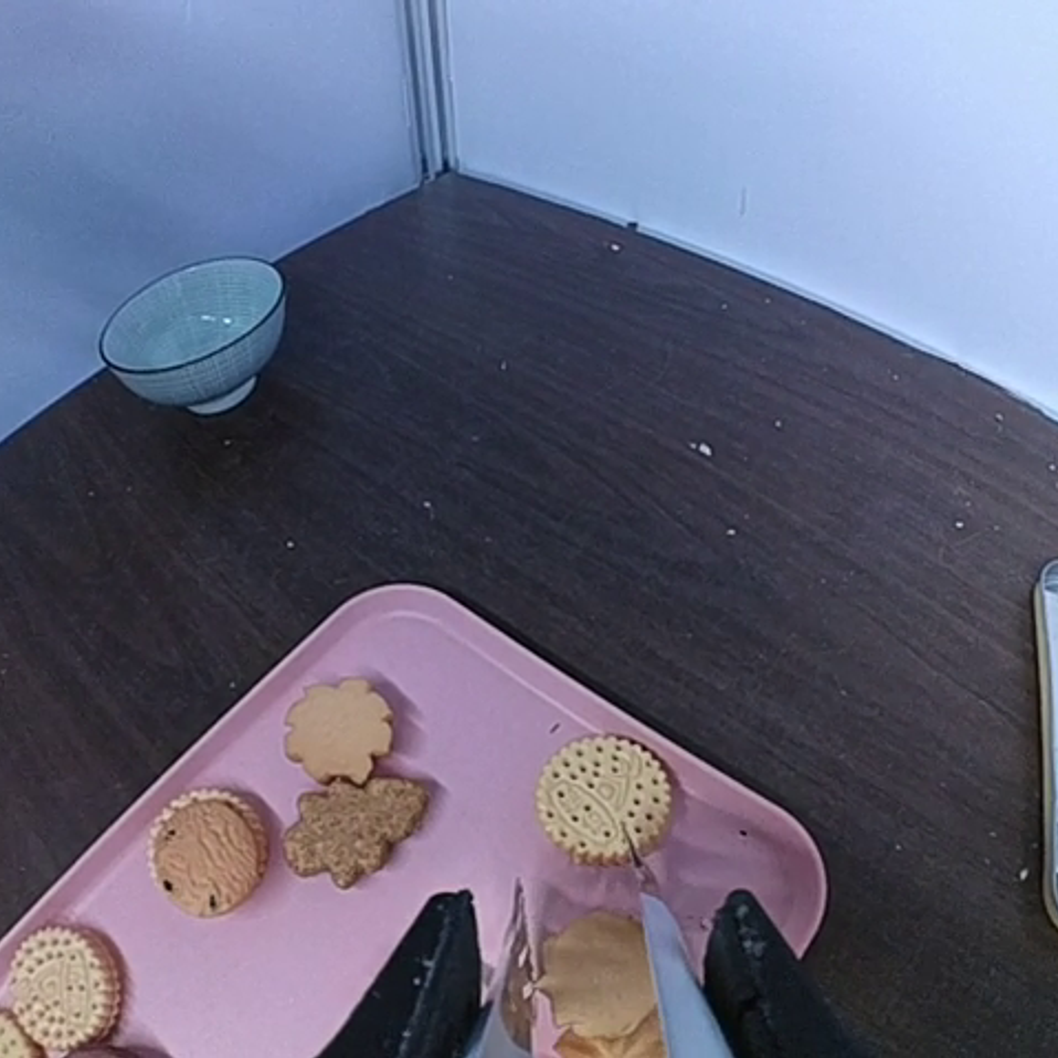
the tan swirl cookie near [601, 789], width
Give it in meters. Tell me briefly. The tan swirl cookie near [601, 789] is approximately 0.046 meters in width.
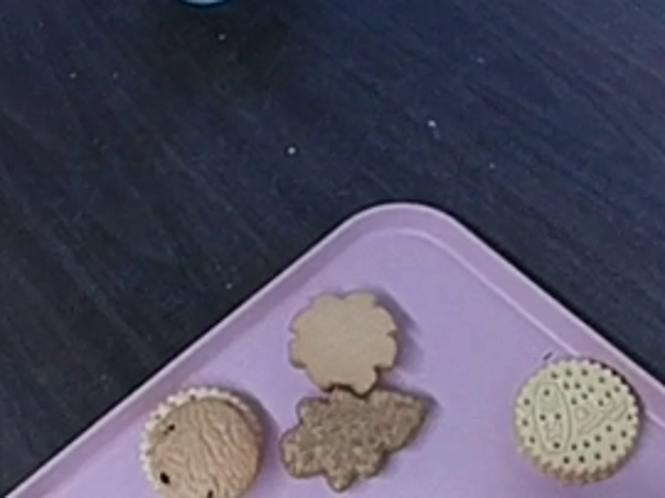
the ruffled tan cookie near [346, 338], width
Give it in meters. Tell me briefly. The ruffled tan cookie near [346, 338] is approximately 0.039 meters in width.
